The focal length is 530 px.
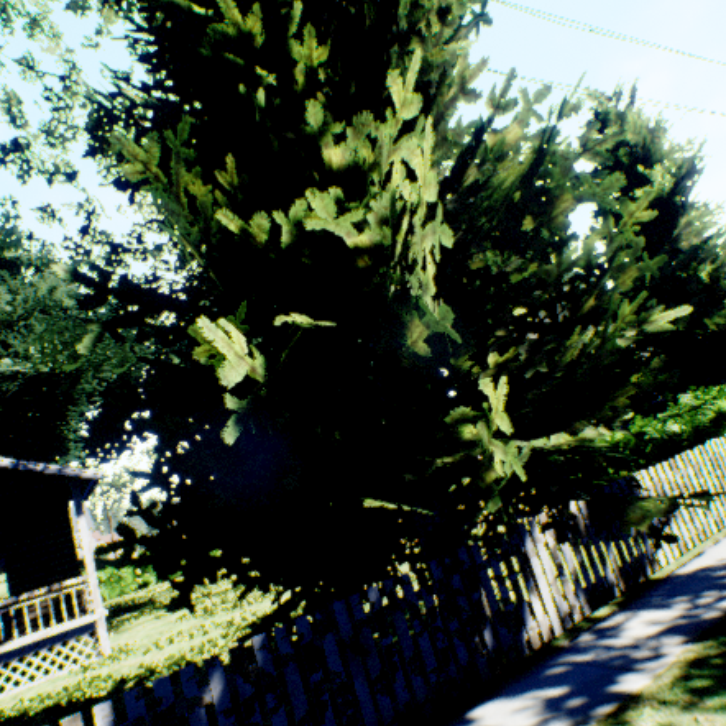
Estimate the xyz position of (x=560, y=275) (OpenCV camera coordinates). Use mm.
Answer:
(2116, -928, 5771)

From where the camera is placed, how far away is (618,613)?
18.8 feet

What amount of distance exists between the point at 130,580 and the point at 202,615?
21.1 metres

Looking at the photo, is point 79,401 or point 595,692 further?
point 79,401

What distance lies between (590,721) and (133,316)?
17.6 feet

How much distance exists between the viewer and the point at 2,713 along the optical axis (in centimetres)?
947

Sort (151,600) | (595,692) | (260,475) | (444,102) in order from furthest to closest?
(151,600)
(444,102)
(260,475)
(595,692)

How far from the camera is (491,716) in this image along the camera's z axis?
4.26 m

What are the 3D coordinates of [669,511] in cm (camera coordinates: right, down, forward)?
(265, 130, 459)

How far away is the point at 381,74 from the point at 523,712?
638 centimetres

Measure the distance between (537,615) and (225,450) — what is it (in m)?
4.12

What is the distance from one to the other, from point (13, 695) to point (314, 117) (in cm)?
1361

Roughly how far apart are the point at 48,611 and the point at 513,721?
17.3 metres

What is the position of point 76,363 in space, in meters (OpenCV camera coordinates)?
(-17.27, 0.11, 31.11)

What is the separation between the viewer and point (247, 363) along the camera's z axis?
4.03 meters

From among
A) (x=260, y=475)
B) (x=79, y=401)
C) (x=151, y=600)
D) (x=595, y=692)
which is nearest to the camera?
(x=595, y=692)

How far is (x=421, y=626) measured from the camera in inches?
193

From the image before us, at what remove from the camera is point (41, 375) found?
32.0 meters

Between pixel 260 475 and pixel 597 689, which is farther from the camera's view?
pixel 260 475

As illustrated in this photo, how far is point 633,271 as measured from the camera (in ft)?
17.4

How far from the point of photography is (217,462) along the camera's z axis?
5.28m

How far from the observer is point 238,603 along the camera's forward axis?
15.0 meters

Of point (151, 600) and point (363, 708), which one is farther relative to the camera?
point (151, 600)
